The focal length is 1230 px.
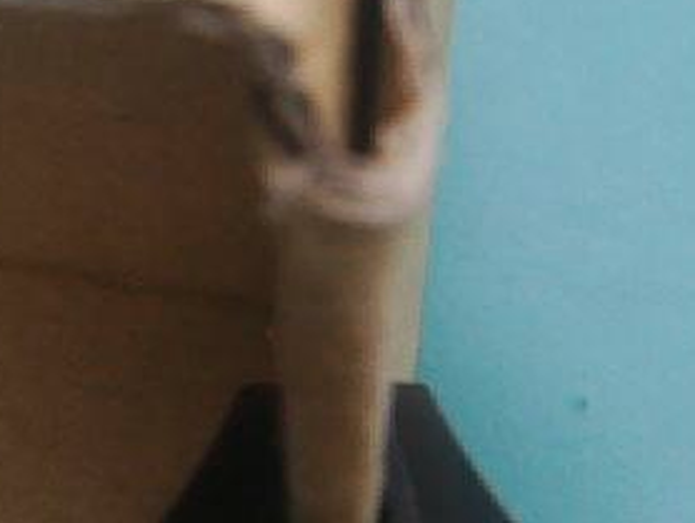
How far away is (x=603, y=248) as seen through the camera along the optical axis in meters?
0.27

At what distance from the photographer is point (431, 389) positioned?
0.878 feet

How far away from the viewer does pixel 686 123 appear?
0.892 ft

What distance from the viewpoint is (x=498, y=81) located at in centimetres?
27.4

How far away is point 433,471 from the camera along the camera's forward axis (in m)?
0.10

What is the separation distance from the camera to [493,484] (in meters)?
0.27

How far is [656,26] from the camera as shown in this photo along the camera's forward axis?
27.4cm

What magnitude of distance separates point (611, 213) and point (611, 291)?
0.055 feet

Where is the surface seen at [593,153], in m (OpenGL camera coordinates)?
(0.054, 0.024, -0.272)

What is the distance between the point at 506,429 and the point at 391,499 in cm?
17.4

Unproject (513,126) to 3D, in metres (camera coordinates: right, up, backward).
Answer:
(0.037, 0.030, -0.273)

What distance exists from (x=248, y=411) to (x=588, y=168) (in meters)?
0.17

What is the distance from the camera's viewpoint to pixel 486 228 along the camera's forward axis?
0.27m

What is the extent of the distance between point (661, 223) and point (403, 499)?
186mm

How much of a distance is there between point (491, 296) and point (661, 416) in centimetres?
4.3

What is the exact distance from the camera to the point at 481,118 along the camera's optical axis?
27.3 cm

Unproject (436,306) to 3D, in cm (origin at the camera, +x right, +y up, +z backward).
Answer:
(1.9, -1.0, -27.0)
